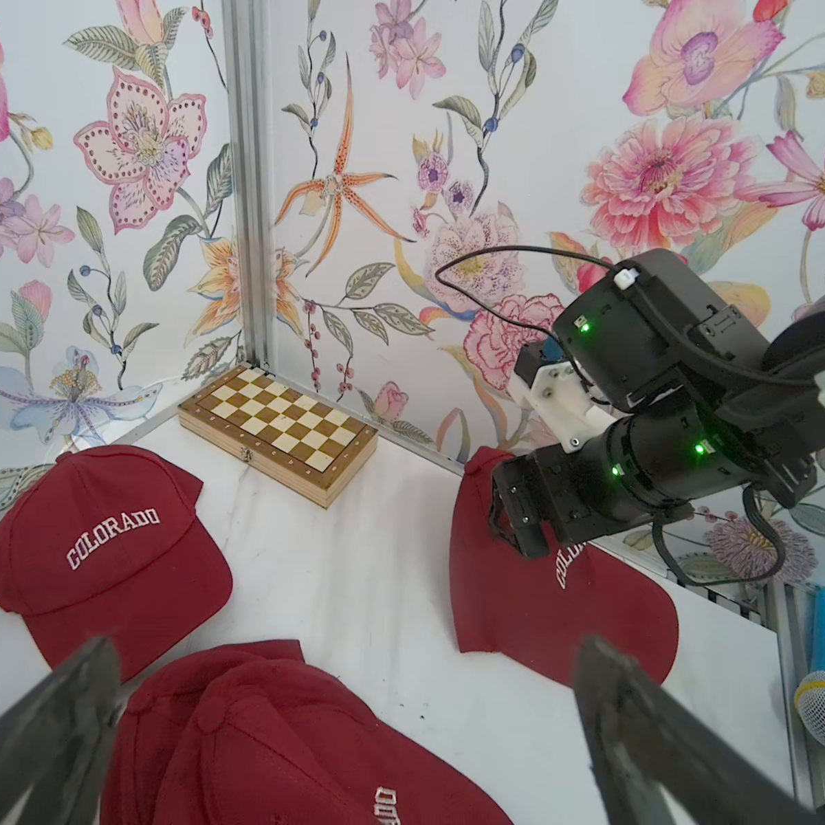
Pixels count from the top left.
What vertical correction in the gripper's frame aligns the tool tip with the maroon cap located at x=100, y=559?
20.9cm down
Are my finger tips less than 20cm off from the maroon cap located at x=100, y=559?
no
